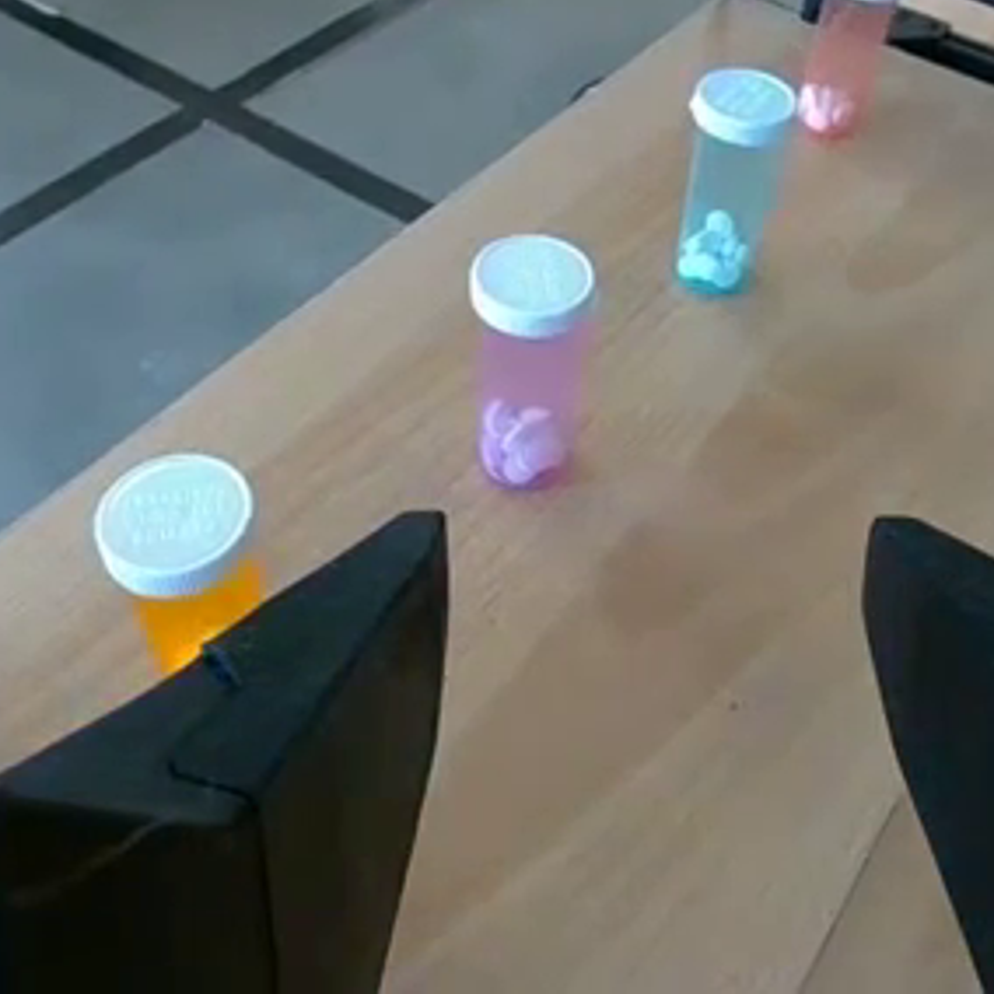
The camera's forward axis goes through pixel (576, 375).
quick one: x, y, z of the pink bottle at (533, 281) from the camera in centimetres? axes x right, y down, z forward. (-0.9, -2.0, 24.2)
